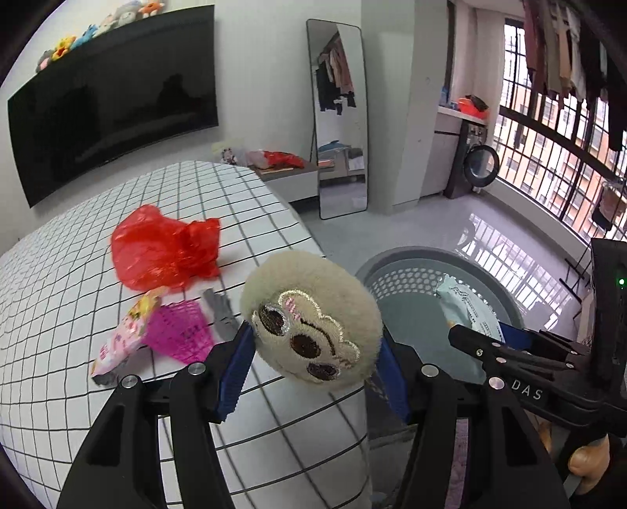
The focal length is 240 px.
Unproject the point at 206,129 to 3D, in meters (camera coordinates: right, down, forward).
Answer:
(-0.632, -0.782, 1.152)

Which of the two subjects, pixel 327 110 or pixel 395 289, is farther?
pixel 327 110

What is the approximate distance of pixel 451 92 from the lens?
1.82 metres

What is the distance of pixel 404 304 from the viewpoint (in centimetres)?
40.8

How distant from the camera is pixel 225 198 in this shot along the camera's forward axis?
0.40m

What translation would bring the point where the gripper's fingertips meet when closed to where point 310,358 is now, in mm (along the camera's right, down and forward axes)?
(-1, 6, -35)

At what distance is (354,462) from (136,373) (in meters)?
0.20

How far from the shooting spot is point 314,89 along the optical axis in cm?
118.8

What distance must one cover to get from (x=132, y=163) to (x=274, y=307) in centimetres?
151.2

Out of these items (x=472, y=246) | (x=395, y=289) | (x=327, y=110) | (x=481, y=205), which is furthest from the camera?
(x=481, y=205)

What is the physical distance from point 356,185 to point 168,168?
137.9cm

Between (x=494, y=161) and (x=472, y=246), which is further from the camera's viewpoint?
(x=494, y=161)

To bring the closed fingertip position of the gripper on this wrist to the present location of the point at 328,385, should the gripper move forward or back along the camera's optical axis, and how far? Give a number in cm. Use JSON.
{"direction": "back", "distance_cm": 2.7}

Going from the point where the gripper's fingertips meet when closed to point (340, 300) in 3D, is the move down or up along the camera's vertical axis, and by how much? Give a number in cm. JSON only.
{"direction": "up", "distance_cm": 2.0}

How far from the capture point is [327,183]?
1589mm

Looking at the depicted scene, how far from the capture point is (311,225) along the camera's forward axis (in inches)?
63.81

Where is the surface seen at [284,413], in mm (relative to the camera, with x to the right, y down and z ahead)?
(-22, 114, 155)

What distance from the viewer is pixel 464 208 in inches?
77.59

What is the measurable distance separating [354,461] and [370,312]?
0.419 ft

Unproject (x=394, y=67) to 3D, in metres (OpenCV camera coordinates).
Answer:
(0.520, -1.257, 1.103)

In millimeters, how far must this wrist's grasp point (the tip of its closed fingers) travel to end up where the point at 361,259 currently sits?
1283

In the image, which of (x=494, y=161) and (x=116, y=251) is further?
(x=494, y=161)

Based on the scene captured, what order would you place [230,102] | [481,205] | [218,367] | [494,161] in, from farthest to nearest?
[481,205] > [494,161] > [230,102] > [218,367]

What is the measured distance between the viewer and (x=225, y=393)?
6.8 centimetres

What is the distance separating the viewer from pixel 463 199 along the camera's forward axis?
2.14 metres

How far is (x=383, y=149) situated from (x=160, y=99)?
1.48 metres

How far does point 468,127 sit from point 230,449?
248.4cm
